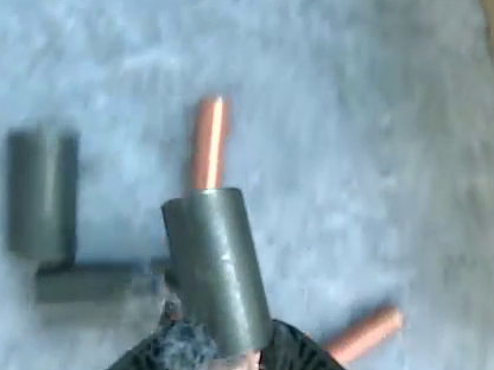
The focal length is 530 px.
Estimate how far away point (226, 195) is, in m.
0.10
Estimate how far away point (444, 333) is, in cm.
16.2
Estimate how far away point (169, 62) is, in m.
0.14
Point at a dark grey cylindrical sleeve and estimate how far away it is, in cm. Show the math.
Location: (216, 269)
Edges: (199, 192), (236, 355)
Apparent span = √((236 − 199)² + (355 − 192)²) = 167 px
Physical span ≈ 3.1 cm
Depth = focal length × physical span / apparent span = 530 × 3.1 / 167 = 9.8 cm
